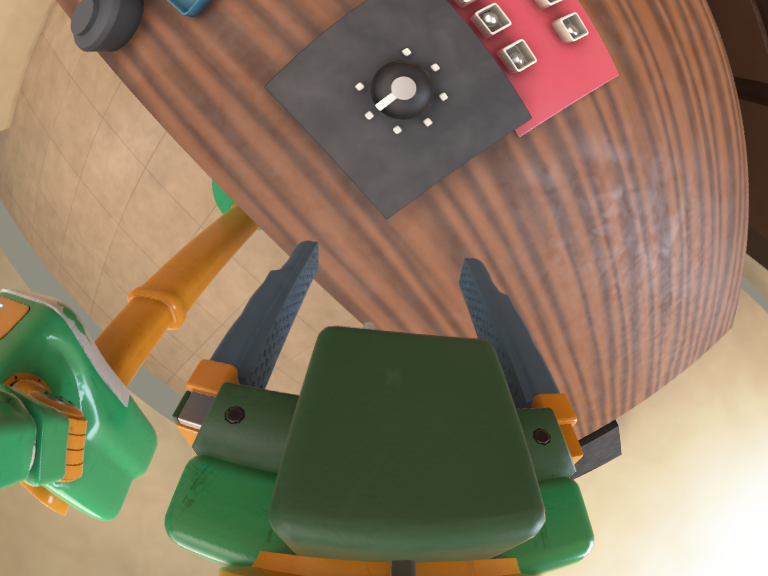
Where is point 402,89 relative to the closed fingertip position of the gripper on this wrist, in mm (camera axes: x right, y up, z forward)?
(14, 176, 80)

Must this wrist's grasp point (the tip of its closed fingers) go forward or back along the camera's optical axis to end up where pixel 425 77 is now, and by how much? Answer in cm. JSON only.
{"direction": "forward", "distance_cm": 7.9}

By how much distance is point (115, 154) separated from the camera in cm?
103.8

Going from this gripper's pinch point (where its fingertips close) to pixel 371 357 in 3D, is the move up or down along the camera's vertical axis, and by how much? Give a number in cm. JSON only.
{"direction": "down", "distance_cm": 2.5}

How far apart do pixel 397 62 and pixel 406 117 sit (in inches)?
2.37

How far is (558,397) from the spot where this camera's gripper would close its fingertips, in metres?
0.11

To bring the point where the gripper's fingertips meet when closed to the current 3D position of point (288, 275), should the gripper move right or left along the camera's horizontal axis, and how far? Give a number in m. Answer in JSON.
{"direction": "left", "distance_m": 0.045}

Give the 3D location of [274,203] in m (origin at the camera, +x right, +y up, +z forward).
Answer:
(-0.154, 0.119, 0.396)

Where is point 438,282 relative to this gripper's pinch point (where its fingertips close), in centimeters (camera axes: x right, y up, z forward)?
(8.1, -0.6, 29.8)

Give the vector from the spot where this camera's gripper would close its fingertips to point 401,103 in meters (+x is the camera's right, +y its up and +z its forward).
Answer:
(0.013, 0.166, 0.091)

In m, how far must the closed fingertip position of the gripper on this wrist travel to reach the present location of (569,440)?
0.13

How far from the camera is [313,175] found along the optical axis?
37.6 cm

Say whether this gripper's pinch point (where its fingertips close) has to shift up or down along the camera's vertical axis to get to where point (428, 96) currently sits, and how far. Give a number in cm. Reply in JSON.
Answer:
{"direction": "up", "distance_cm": 17.6}

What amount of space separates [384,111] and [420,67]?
6.0 centimetres

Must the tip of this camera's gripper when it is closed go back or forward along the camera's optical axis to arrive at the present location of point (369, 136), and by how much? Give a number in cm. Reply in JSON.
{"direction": "forward", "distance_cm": 13.8}

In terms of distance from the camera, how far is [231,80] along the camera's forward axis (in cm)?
29.7

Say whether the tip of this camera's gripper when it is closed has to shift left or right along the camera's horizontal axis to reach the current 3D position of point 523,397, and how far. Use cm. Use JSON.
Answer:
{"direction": "right", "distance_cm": 3.8}

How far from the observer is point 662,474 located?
81.9cm

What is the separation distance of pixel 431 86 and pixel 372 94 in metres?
0.06

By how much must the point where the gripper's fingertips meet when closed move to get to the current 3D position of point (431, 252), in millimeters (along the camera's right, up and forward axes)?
(66, 38, 270)
